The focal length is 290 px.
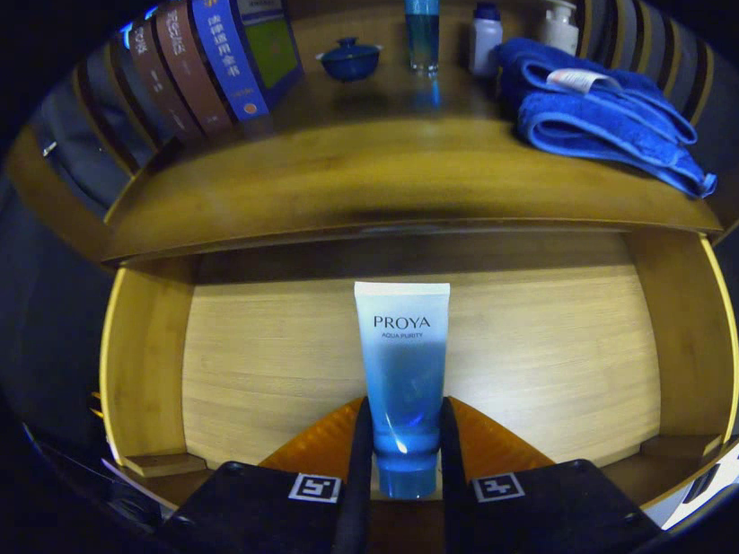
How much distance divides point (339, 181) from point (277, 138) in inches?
3.92

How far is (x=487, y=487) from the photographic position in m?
0.05

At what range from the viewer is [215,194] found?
185 mm

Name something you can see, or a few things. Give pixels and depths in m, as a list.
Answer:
- blue-and-white squeeze tube [402, 375]: 0.115 m
- open pale-wood drawer [259, 356]: 0.238 m

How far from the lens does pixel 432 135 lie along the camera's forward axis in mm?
178

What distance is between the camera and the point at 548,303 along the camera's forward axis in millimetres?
213

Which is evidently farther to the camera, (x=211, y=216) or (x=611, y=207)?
(x=211, y=216)

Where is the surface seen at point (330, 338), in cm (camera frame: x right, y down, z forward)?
(-3.2, 5.8, 23.5)

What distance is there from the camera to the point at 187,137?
249 mm

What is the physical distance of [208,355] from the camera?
0.806ft

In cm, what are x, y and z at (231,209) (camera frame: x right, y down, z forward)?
(-9.1, -5.0, 17.2)

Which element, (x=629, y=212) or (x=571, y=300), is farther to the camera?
(x=571, y=300)

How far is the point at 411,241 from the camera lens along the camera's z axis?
0.854 feet

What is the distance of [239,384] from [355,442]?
0.18 metres

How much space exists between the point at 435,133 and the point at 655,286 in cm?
25.5

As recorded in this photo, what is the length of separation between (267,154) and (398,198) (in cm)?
12.2

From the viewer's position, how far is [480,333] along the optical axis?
21.4 cm

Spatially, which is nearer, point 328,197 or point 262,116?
point 328,197
